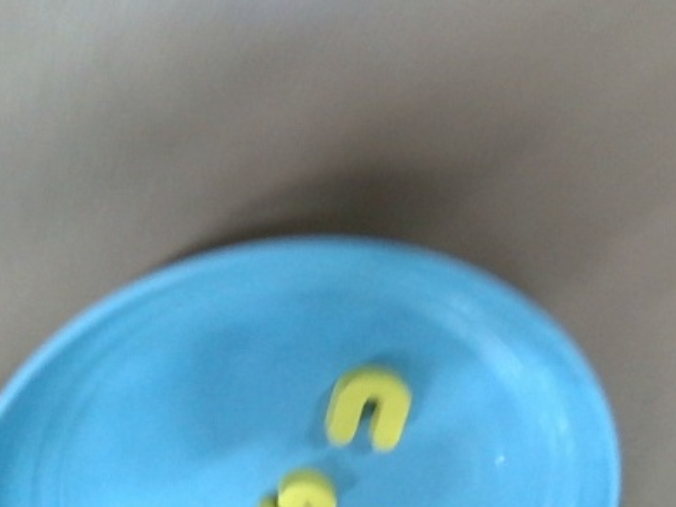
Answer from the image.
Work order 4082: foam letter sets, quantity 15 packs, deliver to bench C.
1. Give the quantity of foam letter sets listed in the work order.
15 packs
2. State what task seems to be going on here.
Possibly picking or placing small yellow pieces
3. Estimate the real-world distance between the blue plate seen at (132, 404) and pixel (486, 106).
13.4 cm
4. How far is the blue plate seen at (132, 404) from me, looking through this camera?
19.9 cm
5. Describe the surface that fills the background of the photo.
A plain, blurry greyish-brown surface
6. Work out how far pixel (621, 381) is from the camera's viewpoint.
22.5 cm
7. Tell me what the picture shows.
A blurry view of a round blue plate holding small yellow pieces, one shaped like an upside-down U, on a greyish-brown surface.
